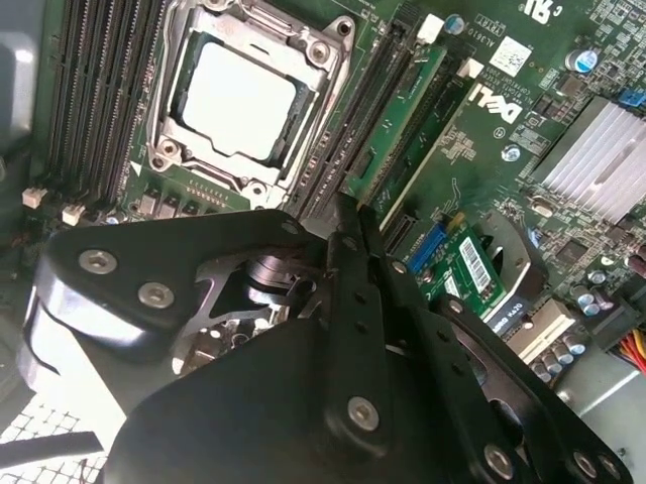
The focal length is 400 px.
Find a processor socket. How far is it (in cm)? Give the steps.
Position in the image: (237, 101)
Opposite edges: (159, 85), (327, 117)
Span in pixels = √((327 − 159)² + (117 − 85)²) = 171 px
Actual span ≈ 7.7 cm
Distance from the camera = focal length × actual span / span in pixels = 400 × 7.7 / 171 = 18.0 cm
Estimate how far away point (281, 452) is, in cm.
6.1
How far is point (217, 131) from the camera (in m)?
0.183
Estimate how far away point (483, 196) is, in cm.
19.6
